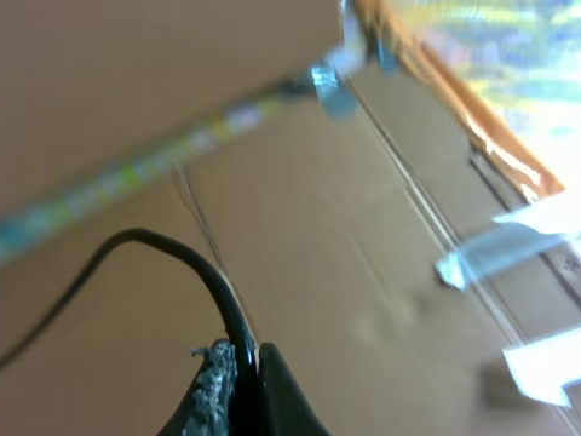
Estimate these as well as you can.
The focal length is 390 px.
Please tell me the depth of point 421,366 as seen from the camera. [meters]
Along the camera's viewing axis, point 421,366 is 0.480 m out.
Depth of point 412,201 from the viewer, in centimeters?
Looking through the camera, point 412,201 is about 54.3 cm away.
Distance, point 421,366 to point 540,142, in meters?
The vector from point 421,366 to point 540,142 has a length of 0.329 m.
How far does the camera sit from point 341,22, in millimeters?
Relative to the camera, point 341,22 sits at a depth of 538 mm.
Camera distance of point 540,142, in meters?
In this image, the depth of point 540,142 is roughly 0.540 m.
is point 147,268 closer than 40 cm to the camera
no
